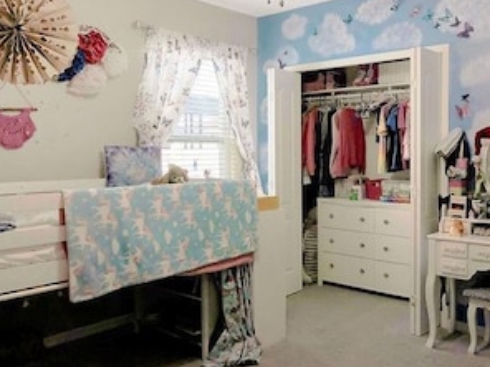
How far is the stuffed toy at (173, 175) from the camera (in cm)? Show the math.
Edges: (153, 180), (189, 179)
Actual size: about 21.8 cm
Apparent size = sqrt((189 - 153)^2 + (180 - 179)^2) = 36 px
Focal length: about 510 px
Depth = focal length * actual size / apparent size = 510 * 21.8 / 36 = 308.8 cm
